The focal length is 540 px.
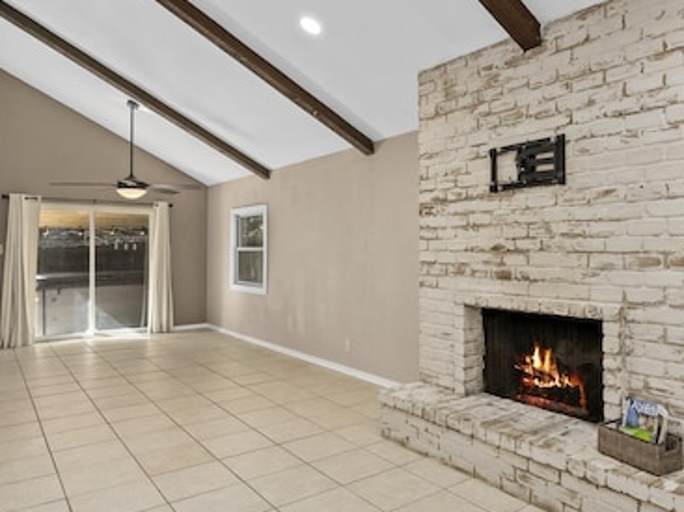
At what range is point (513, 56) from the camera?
3.44 metres

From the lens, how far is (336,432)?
13.5 ft

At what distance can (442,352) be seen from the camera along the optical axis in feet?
13.2

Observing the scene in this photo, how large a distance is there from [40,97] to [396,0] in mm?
6715

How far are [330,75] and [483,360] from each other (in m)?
2.71

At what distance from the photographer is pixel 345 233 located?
6.00 m

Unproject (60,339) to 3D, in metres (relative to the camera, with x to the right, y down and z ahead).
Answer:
(-4.10, 1.23, 8.55)

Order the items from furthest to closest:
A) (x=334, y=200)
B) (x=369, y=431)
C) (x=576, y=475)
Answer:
1. (x=334, y=200)
2. (x=369, y=431)
3. (x=576, y=475)

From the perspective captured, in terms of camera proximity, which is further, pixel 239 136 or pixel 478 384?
pixel 239 136

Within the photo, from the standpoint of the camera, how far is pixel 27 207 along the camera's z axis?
816 centimetres

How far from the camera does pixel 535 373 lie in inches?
141

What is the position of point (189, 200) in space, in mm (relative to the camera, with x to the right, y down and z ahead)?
(-2549, -970, 9554)

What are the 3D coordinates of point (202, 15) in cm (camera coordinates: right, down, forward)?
(-111, -196, 449)

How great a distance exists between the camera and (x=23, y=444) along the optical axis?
4.15m

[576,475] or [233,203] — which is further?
[233,203]

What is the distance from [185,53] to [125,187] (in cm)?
211

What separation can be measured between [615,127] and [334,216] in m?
3.71

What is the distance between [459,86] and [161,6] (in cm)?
265

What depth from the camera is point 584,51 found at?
3.01 metres

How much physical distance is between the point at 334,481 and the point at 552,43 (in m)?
2.99

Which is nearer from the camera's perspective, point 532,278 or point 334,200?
point 532,278

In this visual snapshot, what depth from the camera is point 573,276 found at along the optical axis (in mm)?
3097

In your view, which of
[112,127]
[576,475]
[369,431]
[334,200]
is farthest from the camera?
[112,127]
